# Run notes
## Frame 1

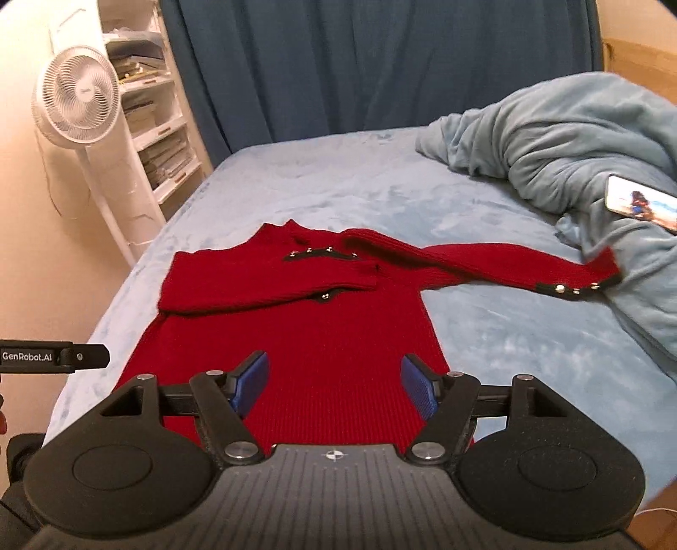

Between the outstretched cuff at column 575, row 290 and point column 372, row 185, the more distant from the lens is point column 372, row 185.
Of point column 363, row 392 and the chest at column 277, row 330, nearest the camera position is point column 363, row 392.
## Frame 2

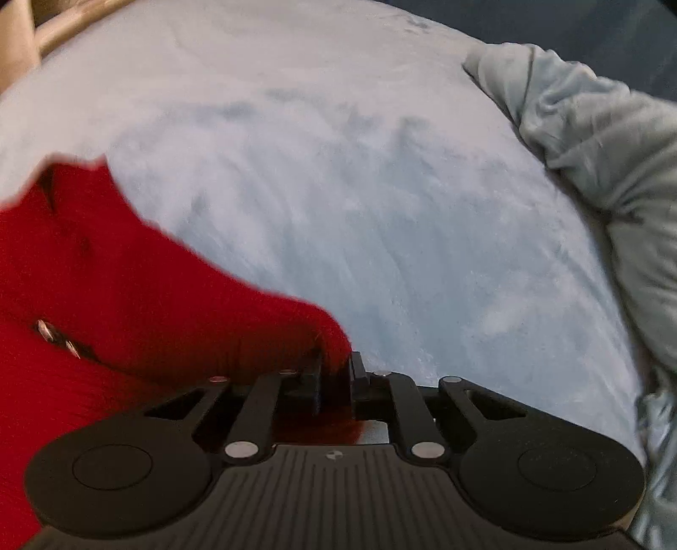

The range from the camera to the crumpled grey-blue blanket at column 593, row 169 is 13 inches.
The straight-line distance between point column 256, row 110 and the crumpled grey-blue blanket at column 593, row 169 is 18 inches.
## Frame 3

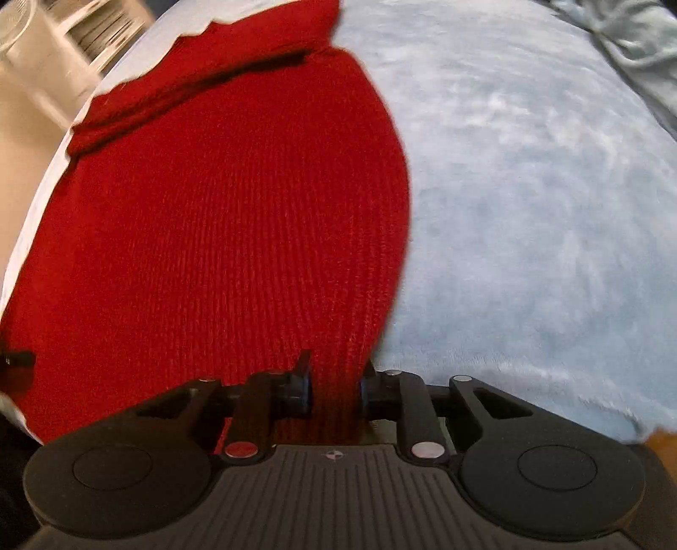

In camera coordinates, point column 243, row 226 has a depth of 8 inches.
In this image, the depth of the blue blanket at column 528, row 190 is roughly 7 inches.
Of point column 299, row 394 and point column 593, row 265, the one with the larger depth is point column 593, row 265.
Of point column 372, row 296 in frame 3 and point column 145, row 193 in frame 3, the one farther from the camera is point column 145, row 193 in frame 3.
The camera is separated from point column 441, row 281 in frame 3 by 7 inches.
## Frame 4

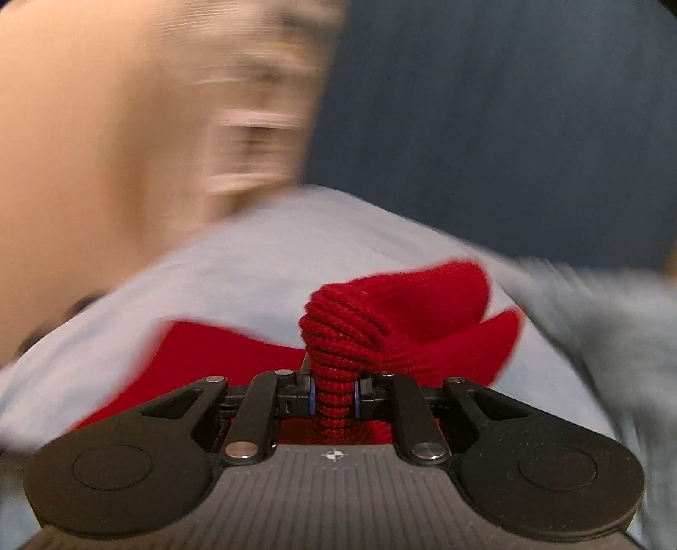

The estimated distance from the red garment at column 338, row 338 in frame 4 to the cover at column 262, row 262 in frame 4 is 22 inches.
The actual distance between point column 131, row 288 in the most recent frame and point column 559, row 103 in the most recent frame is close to 60 inches.
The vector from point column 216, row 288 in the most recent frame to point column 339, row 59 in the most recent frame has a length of 45 inches.
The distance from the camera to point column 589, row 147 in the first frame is 17 inches.
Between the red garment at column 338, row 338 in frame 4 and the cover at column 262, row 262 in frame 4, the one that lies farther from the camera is the cover.
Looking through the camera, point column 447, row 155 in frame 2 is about 11 inches away.
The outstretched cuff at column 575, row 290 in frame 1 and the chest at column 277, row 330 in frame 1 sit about 19 inches from each other.
